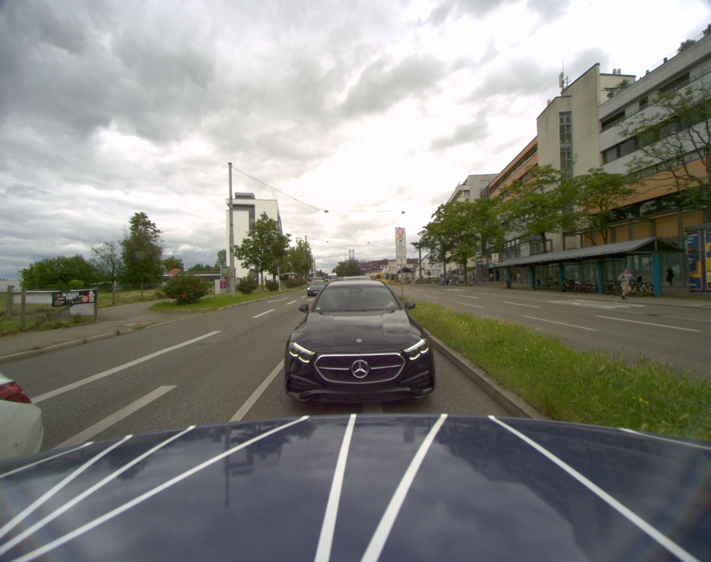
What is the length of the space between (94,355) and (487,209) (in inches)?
1577

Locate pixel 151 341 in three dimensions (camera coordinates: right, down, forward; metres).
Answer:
(-5.99, 1.78, 7.87)

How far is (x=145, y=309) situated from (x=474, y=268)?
59.4 metres

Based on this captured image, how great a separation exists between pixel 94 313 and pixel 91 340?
11.4ft

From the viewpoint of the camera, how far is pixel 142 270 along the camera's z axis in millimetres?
46922

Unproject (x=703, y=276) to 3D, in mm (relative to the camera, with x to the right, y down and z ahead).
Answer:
(19369, -256, 15041)

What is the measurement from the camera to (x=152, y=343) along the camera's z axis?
7.56 metres

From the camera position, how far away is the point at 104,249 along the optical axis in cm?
4414

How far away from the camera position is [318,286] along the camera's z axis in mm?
25111

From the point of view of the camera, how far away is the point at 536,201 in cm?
2692

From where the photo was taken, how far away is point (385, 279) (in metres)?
75.0

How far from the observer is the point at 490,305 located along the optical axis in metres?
15.4

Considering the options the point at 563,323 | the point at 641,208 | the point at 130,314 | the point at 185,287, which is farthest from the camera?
the point at 641,208

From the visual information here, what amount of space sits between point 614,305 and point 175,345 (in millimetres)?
20994

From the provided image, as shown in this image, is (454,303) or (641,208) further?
(641,208)

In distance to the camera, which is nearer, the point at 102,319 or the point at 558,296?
the point at 102,319

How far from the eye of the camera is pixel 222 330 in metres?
9.41

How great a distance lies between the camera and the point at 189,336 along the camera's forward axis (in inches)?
332

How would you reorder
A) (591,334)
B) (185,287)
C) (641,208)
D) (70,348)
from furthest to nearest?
(641,208) > (185,287) > (591,334) > (70,348)

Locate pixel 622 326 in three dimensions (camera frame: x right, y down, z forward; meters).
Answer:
(9.08, 1.55, 9.17)

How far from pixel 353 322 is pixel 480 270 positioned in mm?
61581

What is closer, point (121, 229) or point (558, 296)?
point (558, 296)

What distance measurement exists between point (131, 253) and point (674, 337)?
60.6 metres
